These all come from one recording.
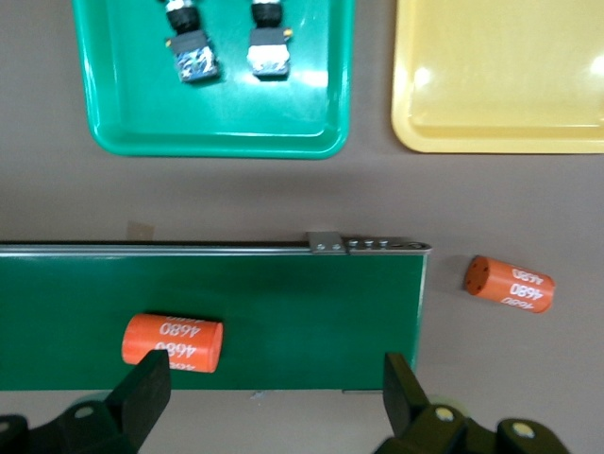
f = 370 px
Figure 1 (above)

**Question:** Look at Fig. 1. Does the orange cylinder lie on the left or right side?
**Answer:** left

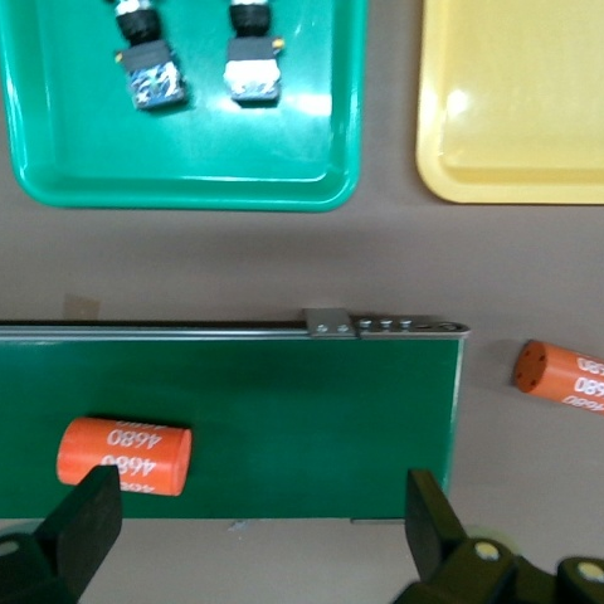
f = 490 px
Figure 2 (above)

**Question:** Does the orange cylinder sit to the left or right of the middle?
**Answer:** left

